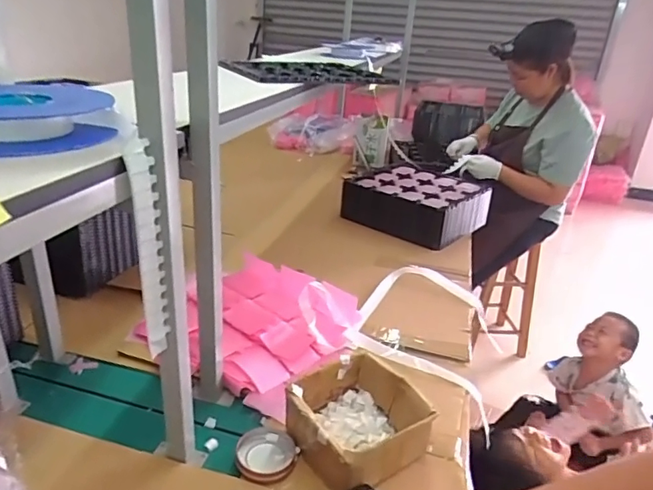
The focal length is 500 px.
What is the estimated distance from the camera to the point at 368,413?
0.835 meters

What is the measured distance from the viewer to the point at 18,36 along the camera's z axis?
0.994m

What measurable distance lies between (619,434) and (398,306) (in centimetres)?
112.8

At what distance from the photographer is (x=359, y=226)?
1.662 m

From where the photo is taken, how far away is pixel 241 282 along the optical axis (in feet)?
3.667

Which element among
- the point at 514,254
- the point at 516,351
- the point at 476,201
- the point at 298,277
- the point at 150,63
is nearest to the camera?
the point at 150,63

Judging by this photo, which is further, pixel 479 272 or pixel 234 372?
pixel 479 272

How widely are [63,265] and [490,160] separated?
158.8 cm

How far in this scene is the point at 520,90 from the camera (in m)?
1.919

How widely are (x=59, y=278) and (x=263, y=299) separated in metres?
0.471

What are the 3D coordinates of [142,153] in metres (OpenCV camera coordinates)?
(-0.196, -0.097, 0.531)

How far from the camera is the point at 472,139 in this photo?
2.158 meters

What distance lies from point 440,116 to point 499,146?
0.638m

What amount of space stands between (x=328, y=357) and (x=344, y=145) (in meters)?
1.690

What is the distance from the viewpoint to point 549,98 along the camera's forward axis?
1988mm

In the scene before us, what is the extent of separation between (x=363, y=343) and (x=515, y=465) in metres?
0.455

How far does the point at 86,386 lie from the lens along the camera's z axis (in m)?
0.897

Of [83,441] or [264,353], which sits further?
[264,353]

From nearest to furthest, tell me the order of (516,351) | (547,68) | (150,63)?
(150,63)
(547,68)
(516,351)

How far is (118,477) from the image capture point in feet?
2.406

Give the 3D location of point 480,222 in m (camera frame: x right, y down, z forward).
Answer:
(0.515, -0.075, 1.704)

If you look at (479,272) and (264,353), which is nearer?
(264,353)

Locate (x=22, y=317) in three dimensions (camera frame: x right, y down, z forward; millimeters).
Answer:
(-604, 145, 985)
